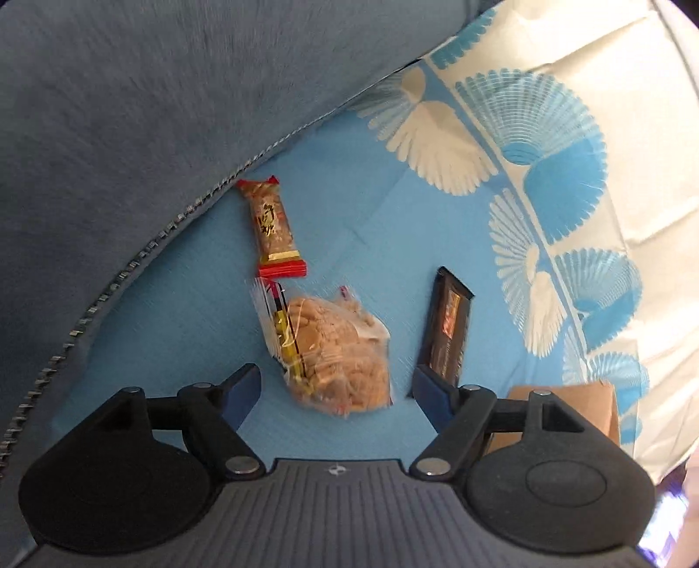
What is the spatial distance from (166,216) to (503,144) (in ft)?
1.318

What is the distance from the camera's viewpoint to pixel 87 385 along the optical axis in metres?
0.123

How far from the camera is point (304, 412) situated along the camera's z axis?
0.189 m

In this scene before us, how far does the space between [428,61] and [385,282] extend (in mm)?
281

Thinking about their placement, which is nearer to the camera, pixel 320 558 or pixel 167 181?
pixel 320 558

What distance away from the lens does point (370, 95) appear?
1.013ft

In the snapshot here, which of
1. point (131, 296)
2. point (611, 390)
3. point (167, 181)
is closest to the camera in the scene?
point (167, 181)

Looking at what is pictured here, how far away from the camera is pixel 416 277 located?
0.900 feet

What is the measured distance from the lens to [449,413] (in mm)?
96

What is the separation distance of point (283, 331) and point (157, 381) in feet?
0.247

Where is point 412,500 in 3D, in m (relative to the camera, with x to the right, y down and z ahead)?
(0.013, 0.038, 0.050)

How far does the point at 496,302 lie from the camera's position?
1.156ft

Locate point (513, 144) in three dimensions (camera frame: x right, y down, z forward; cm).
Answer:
(22.5, -19.3, 34.6)

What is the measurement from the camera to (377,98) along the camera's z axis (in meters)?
0.311

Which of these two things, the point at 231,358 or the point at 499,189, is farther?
the point at 499,189

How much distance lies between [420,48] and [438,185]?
15.2 cm

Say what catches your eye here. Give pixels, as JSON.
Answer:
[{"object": "clear biscuit bag", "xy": [332, 350]}]

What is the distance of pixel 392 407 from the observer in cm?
23.0
